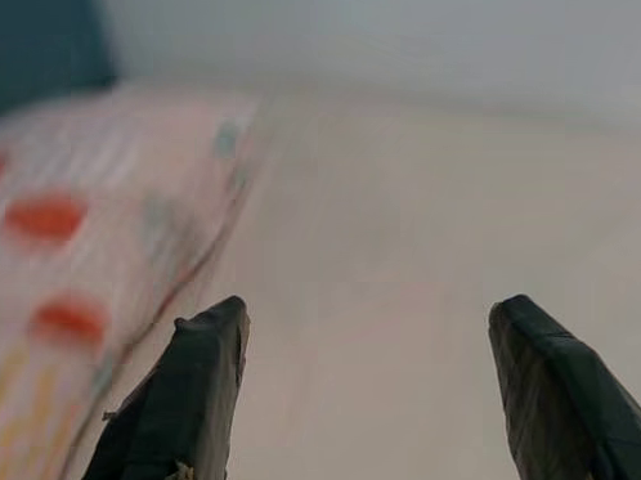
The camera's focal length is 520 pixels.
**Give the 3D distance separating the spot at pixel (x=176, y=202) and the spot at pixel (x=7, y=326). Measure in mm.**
Roughly 196 mm in a straight line.

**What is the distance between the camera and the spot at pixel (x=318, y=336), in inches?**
Estimated at 20 in.

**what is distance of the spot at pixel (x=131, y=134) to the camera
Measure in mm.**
552 mm, roughly.

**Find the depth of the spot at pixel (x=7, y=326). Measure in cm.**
Looks like 37 cm.

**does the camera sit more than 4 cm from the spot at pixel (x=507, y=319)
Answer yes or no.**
yes

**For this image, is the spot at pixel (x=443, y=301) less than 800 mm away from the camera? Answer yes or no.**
yes

